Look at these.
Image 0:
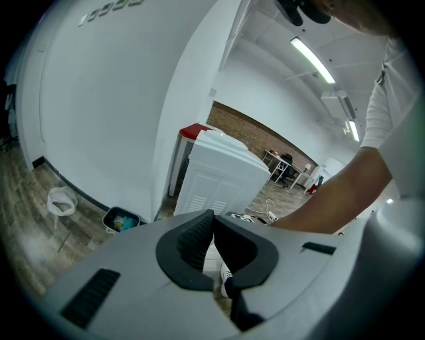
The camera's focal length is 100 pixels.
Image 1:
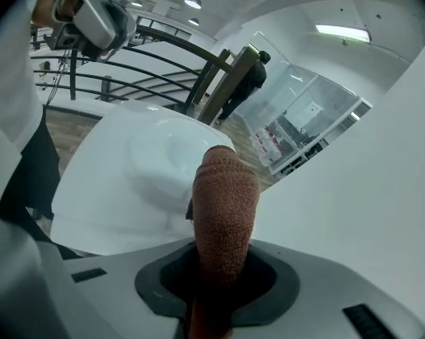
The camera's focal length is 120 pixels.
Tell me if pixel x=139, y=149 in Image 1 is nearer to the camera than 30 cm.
Yes
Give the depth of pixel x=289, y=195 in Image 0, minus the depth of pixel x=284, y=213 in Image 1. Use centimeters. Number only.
206
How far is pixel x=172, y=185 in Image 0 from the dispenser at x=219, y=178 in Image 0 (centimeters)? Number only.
85
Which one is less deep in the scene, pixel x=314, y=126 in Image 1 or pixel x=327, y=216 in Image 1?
pixel x=327, y=216 in Image 1
